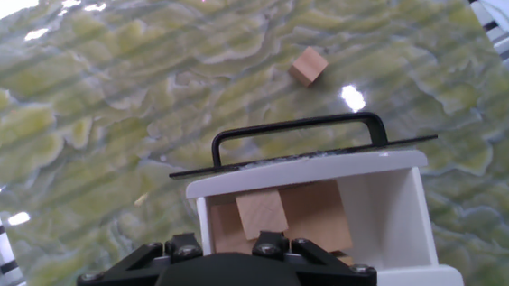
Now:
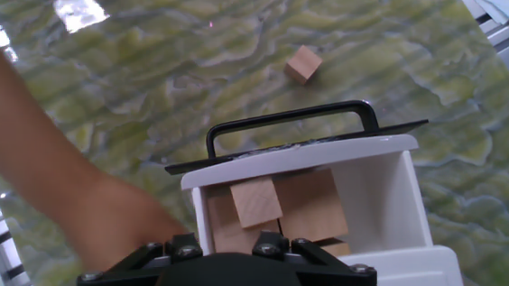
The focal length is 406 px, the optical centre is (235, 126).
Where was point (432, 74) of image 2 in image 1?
[437, 81]
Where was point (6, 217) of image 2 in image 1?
[0, 211]
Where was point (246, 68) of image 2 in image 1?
[250, 67]
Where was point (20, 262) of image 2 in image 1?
[13, 257]
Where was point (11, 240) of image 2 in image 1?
[4, 234]
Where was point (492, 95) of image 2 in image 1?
[495, 104]
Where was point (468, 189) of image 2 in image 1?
[467, 198]
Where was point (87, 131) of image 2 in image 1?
[85, 125]
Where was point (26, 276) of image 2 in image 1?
[19, 272]
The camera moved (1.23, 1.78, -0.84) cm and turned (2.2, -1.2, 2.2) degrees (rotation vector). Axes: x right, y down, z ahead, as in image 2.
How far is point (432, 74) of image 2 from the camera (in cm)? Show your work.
Same point in image 1: (437, 81)
Lens distortion: small
With the camera's turn undone = (437, 81) rotated by (-2.2, 1.2, -2.2) degrees = (445, 88)
Parallax in y = 88 - 74 = 14 px
Pixels from centre = 88 - 126 = -38 px
Depth = (focal length × move down - pixels from centre × move ahead) / parallax = (406 × 1.78 - (-38) × (-0.84)) / 14 = (722.68 - 31.92) / 14 = 690.76 / 14 = 49.3 cm
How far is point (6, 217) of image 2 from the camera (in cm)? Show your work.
Same point in image 1: (0, 211)
Lens distortion: small
With the camera's turn undone = (0, 211) rotated by (-2.2, 1.2, -2.2) degrees = (13, 235)
Parallax in y = 235 - 217 = 18 px
Pixels from centre = 235 - 126 = 109 px
Depth = (focal length × move down - pixels from centre × move ahead) / parallax = (406 × 1.78 - 109 × (-0.84)) / 18 = (722.68 - (-91.56)) / 18 = 814.24 / 18 = 45.2 cm
